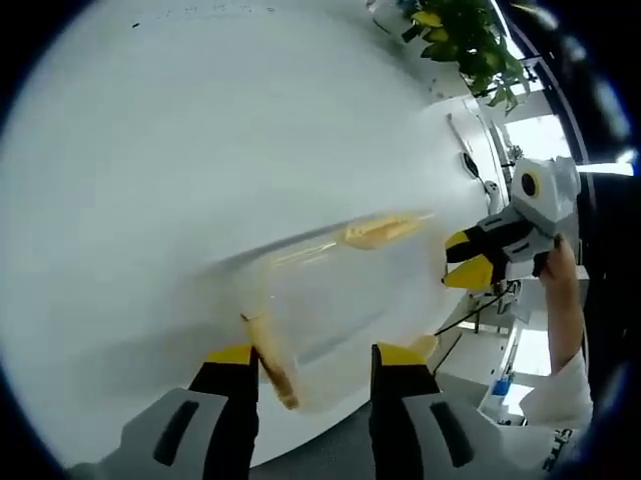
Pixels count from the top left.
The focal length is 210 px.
The photo places the white table located at (200,150) at a depth of 6 inches.
Looking through the camera, pixel (353,334) is about 8 inches away.
From the lens, pixel (274,126) is about 7 inches away.
The camera is separated from pixel (447,92) by 13 inches.
Given pixel (309,226) and pixel (423,301), the farther one from the lens is pixel (423,301).
The range from the camera to pixel (470,149) is 19 inches.
